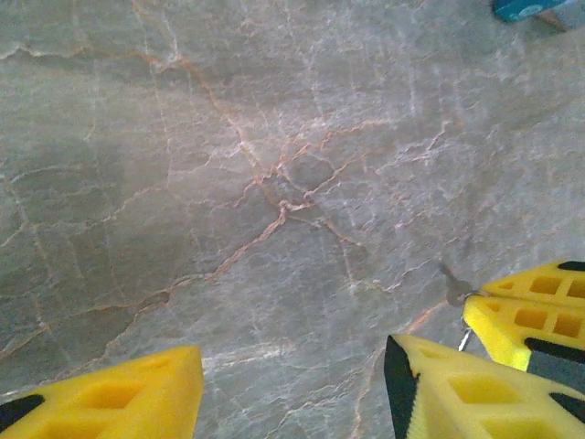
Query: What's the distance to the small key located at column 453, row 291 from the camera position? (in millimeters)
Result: 209
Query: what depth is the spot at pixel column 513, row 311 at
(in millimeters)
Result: 151
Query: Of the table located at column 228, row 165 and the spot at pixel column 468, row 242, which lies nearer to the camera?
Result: table located at column 228, row 165
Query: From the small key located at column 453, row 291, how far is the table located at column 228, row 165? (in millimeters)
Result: 154
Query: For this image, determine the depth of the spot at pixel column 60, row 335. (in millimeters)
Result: 109
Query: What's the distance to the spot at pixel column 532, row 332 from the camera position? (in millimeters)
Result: 139
